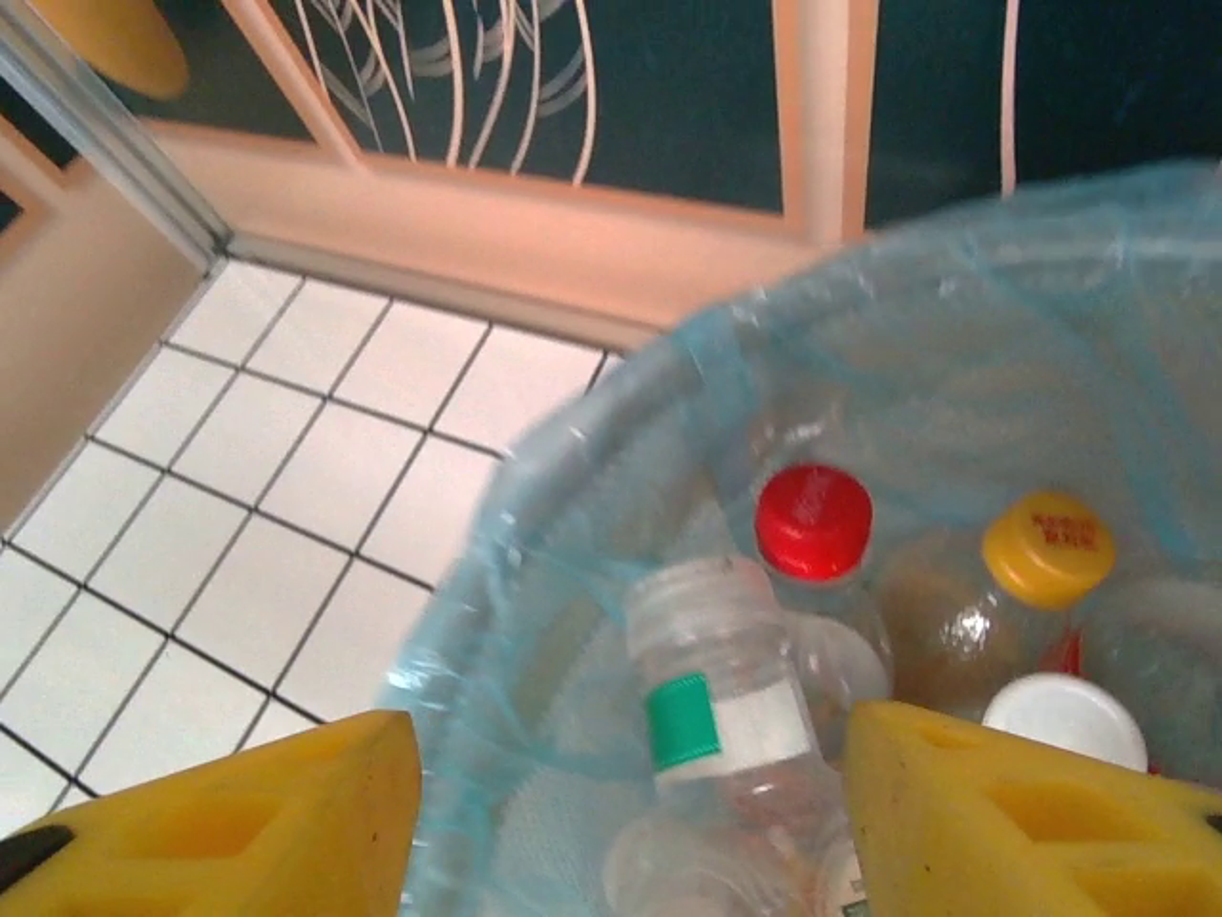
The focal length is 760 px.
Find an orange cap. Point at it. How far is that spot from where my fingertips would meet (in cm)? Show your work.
Where the fingertips would meet: pixel (627, 745), depth ≈ 9.3 cm
Orange cap: pixel (1051, 549), depth ≈ 20.5 cm
Ahead = object depth − fingertip depth = 20.5 − 9.3 = 11.2 cm
Right of the fingertips ≈ 11.9 cm
Down from the fingertips ≈ -1.2 cm
Total distance = √(ahead² + right² + down²) = √(11.2² + 11.9² + (-1.2)²) = 16.4 cm
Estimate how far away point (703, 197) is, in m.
0.42
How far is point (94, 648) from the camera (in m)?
0.52
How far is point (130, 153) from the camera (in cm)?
64.6
